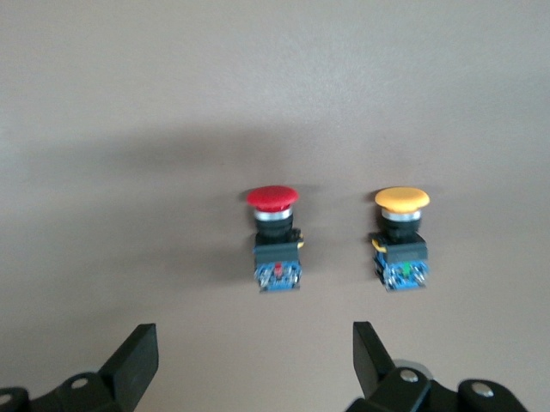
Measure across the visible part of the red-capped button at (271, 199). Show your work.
Real size ≈ 3.7 cm
Edges: (247, 199), (297, 199)
Apparent size = 297 - 247 = 50 px
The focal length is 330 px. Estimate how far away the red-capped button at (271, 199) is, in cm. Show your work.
Distance from the camera = focal length * real size / apparent size = 330 * 3.7 / 50 = 24.4 cm
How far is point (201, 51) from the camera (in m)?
0.235
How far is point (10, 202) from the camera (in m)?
0.257
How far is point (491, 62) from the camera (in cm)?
24.7
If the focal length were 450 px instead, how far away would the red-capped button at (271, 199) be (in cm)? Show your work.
Distance from the camera = focal length * real size / apparent size = 450 * 3.7 / 50 = 33.3 cm
